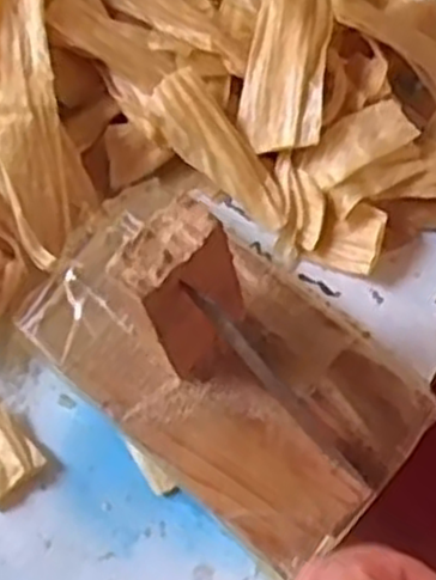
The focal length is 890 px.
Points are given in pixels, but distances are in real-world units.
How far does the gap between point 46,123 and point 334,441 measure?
0.168 m

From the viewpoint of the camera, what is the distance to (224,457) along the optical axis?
32.7cm

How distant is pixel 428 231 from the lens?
378 millimetres

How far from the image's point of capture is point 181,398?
335mm

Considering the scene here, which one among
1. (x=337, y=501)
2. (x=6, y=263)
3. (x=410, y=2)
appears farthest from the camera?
(x=410, y=2)

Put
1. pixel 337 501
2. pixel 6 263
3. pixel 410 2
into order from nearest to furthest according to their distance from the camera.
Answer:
pixel 337 501 → pixel 6 263 → pixel 410 2

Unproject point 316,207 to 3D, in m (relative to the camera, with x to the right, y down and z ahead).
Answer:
(0.040, -0.033, 0.368)

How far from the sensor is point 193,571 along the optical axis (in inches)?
12.98

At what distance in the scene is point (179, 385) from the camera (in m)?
0.336

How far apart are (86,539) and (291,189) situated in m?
0.163

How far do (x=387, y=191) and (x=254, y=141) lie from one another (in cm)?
5.8

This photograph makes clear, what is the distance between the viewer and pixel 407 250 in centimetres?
37.7

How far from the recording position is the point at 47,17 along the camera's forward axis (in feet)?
1.233

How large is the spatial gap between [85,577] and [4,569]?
31 mm

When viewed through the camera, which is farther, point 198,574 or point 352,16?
point 352,16

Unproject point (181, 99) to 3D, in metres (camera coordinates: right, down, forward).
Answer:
(-0.015, -0.076, 0.368)

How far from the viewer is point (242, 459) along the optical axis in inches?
12.85

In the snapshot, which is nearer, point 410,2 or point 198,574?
point 198,574

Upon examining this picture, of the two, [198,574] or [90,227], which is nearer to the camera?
[198,574]

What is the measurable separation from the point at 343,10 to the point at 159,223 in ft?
0.499

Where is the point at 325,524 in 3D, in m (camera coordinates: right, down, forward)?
(0.039, 0.085, 0.316)

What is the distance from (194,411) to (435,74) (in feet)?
0.604

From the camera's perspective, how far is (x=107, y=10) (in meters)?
0.398
